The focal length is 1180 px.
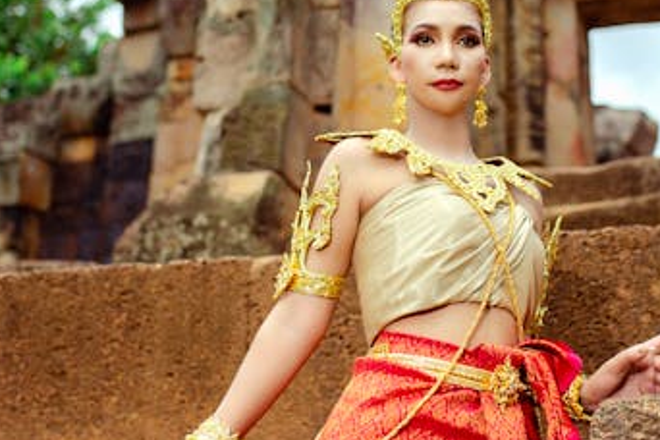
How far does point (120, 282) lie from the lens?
13.2 ft

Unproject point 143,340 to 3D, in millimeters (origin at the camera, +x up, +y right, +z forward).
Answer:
(-389, -603, 3952)

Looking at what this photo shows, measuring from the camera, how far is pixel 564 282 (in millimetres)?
3388

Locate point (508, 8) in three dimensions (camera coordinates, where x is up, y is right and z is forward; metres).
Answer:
(1.51, 1.27, 8.32)

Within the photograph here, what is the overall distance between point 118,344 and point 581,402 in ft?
6.25

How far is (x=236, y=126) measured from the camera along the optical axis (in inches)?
269

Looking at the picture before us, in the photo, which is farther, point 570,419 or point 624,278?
point 624,278

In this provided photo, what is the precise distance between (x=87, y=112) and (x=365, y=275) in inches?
462

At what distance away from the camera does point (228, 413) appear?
2.50 metres

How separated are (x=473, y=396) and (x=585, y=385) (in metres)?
0.29

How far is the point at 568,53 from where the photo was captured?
8.38 m

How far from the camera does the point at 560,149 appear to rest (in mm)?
8366

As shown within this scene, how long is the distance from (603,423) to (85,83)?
40.8 ft

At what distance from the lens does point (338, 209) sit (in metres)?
2.62

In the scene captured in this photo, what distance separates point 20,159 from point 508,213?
1173cm

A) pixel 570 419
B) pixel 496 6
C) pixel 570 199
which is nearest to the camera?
pixel 570 419

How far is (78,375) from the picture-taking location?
4019 millimetres

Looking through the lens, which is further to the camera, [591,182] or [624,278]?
[591,182]

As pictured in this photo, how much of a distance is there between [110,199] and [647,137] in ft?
22.5

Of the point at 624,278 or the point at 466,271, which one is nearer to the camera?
the point at 466,271

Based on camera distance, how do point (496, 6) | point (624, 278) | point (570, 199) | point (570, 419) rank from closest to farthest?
point (570, 419), point (624, 278), point (570, 199), point (496, 6)

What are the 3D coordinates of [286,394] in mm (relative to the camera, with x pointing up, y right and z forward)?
(-530, -129, 3683)

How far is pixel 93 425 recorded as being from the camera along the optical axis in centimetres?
396
